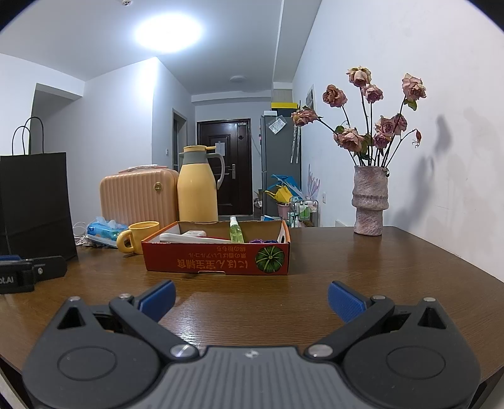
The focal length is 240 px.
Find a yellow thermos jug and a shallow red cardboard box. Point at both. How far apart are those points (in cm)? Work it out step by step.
Yellow thermos jug: at (197, 188), depth ≈ 75.0 cm
Shallow red cardboard box: at (249, 259), depth ≈ 47.3 cm
Gap in the image plane ≈ 26.1 cm
Depth gap = 75.0 − 47.3 = 27.7 cm
Total distance = √(gap in the image plane² + depth gap²) = √(26.1² + 27.7²) = 38.1 cm
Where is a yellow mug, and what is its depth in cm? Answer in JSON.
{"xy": [137, 232], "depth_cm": 59.9}
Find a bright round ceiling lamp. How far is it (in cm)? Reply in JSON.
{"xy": [170, 34], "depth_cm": 199.2}
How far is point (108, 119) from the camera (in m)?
2.625
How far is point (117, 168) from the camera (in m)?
2.777
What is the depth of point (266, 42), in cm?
241.6
